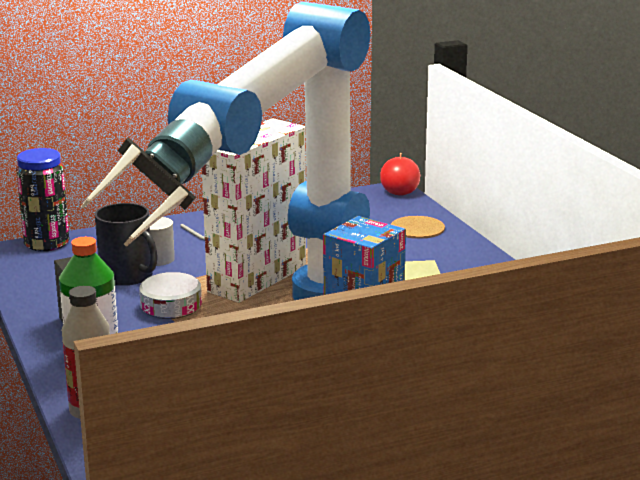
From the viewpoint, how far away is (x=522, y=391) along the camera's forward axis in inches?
53.76

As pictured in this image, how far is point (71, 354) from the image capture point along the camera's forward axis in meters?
1.472

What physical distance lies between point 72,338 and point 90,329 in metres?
0.023

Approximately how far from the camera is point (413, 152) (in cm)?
438.9

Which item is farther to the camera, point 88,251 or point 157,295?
point 157,295

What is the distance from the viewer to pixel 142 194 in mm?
2247

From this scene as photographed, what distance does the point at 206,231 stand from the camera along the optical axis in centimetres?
178.0

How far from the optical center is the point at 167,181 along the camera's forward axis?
1433 millimetres

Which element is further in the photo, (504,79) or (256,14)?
(504,79)

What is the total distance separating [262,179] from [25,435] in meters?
0.854

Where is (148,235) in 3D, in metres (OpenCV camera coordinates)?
(-0.242, -0.006, 1.803)

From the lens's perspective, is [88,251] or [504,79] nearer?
[88,251]

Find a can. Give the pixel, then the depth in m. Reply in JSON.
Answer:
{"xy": [170, 295], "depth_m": 1.730}

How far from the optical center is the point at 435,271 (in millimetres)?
1878

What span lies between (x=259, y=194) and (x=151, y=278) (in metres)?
0.192

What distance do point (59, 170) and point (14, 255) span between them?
149mm

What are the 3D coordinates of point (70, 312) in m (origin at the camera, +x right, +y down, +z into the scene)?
(-0.287, 0.083, 1.468)

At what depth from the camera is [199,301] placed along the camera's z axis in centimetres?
176.1

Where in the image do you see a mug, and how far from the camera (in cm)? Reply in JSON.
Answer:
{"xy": [113, 237], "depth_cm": 181.3}
